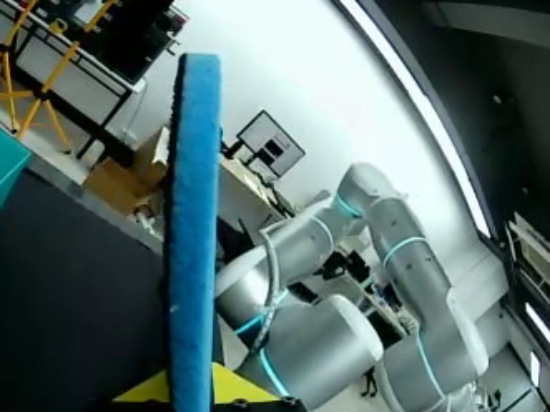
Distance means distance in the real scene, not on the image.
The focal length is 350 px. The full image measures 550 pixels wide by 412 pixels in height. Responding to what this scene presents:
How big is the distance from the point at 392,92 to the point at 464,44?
3.181ft

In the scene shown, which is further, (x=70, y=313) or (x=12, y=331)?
(x=70, y=313)

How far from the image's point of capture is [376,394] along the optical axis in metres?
3.909

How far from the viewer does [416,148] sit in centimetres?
376.8

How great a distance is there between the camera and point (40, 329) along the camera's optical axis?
486 mm

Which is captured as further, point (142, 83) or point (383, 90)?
point (383, 90)

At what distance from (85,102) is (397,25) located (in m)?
2.913

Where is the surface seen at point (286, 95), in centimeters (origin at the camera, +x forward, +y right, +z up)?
(318.0, 13.7, 102.7)

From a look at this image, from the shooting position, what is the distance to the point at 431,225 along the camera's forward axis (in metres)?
4.333

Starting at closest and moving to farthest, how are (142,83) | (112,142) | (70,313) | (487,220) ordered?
(70,313)
(142,83)
(112,142)
(487,220)

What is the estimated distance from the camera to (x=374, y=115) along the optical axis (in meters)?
3.483

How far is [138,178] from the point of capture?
8.026ft

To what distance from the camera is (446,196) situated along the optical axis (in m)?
4.175

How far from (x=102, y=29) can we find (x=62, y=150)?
39.71 inches

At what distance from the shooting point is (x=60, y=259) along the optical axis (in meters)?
0.650

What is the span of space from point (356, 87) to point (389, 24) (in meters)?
0.776

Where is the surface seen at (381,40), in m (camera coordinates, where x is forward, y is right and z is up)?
(2.784, 1.003, 1.450)
